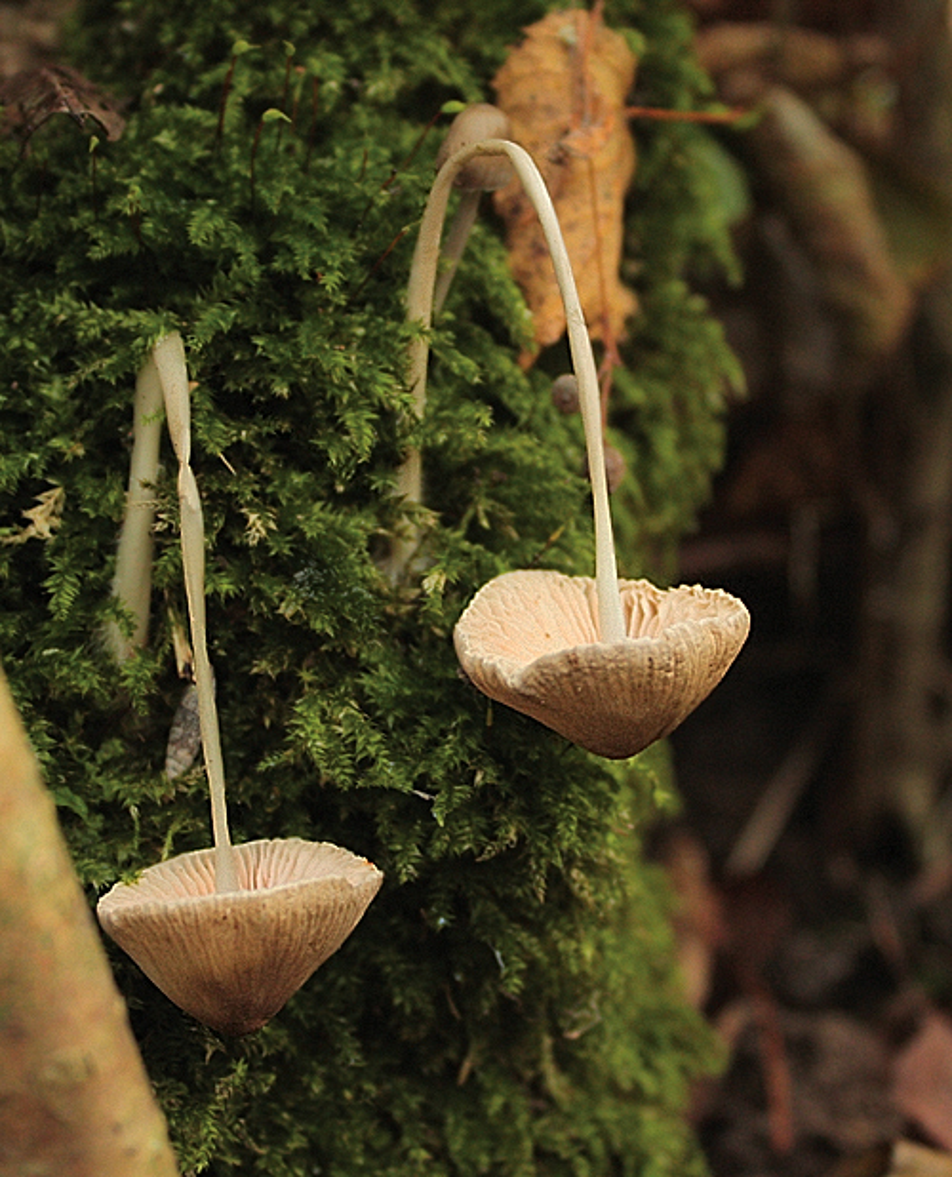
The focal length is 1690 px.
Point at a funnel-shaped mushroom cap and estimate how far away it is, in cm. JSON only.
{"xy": [587, 671], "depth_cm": 14.6}
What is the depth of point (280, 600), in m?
0.17
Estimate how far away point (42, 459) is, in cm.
17.6
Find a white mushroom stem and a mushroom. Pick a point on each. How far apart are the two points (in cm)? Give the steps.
White mushroom stem: at (195, 591), depth ≈ 15.8 cm
Mushroom: at (229, 888), depth ≈ 15.6 cm
Gap across the image ≈ 2.8 cm
Depth gap = 15.8 - 15.6 = 0.2 cm
Straight-line distance = √(gap across the image² + depth gap²) = √(2.8² + 0.2²) = 2.8 cm
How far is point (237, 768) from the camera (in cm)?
17.5
